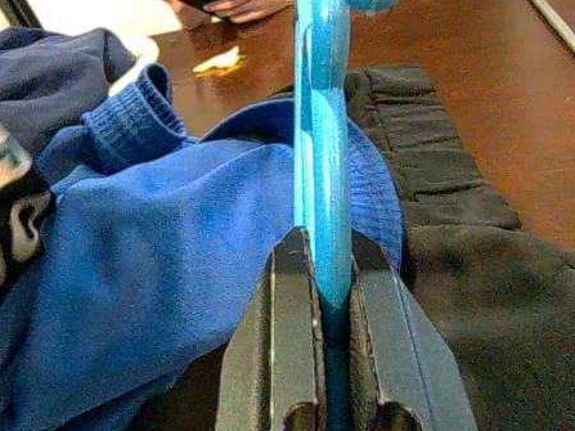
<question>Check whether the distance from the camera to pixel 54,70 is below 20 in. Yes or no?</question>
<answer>Yes</answer>
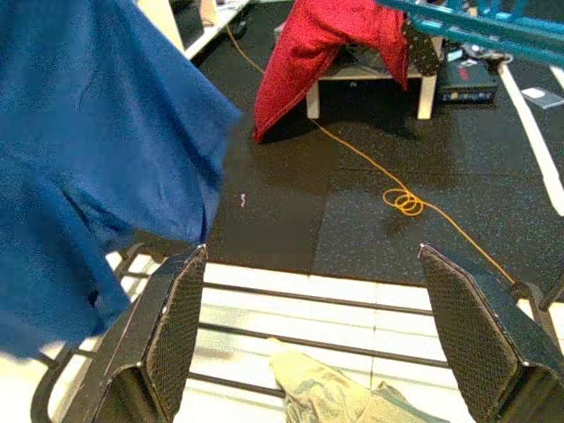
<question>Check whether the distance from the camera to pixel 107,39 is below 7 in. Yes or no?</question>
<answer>No</answer>
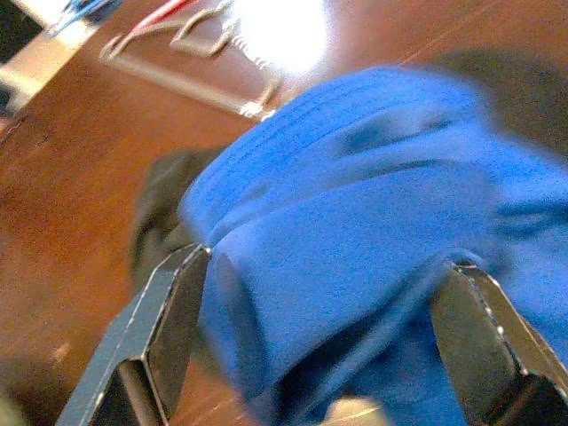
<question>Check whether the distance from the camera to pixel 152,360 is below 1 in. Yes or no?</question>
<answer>No</answer>
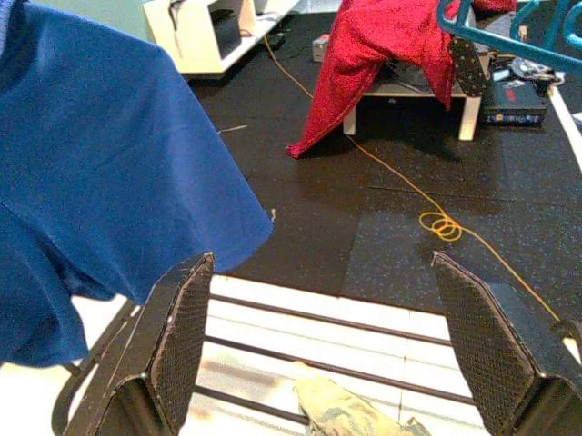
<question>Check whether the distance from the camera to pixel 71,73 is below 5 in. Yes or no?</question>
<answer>No</answer>
